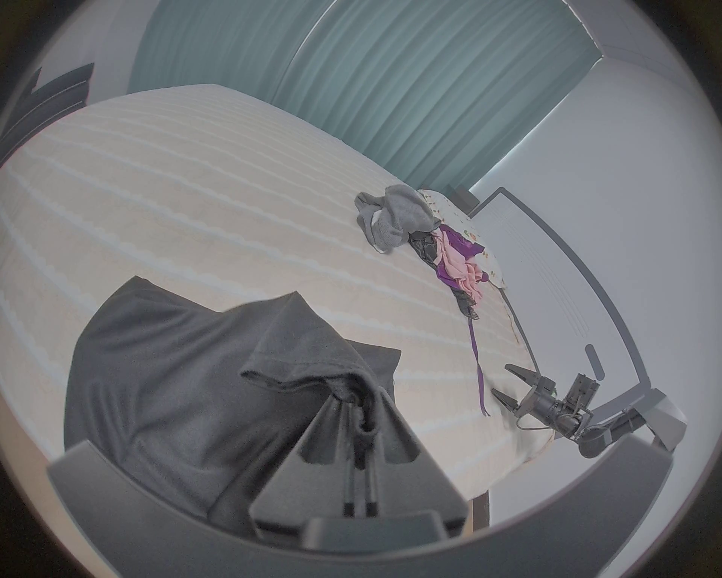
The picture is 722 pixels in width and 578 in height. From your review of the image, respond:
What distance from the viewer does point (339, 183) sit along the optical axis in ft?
1.692

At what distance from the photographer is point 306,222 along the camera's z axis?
334mm

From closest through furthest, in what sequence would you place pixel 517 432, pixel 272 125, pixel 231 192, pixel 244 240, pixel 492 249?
pixel 244 240 < pixel 231 192 < pixel 517 432 < pixel 272 125 < pixel 492 249

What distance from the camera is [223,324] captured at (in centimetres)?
14.1

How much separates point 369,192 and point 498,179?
1298 millimetres

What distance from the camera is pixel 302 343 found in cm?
14.8

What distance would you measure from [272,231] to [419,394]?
0.330 m

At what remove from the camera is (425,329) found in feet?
1.173

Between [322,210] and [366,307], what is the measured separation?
0.227 m

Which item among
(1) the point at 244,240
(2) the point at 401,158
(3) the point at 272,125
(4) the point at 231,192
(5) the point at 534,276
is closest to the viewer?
(1) the point at 244,240

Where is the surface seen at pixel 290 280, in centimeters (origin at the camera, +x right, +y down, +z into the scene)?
(-9.2, -1.2, 24.8)

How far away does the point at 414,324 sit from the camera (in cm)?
34.8

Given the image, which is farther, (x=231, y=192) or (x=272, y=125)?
(x=272, y=125)

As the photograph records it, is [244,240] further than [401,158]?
No

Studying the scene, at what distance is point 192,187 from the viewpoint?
0.224 m

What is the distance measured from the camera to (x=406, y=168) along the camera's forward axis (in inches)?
54.17

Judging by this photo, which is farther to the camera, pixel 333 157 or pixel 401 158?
pixel 401 158

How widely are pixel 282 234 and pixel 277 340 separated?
0.197 meters

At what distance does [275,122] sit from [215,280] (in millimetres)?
808

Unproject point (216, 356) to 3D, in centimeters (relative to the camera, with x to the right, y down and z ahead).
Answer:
(-11.1, 5.1, 12.4)

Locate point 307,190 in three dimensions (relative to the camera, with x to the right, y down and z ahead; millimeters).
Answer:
(-120, -223, 400)

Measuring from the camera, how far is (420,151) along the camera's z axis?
4.133 ft

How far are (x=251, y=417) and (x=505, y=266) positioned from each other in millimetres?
1243
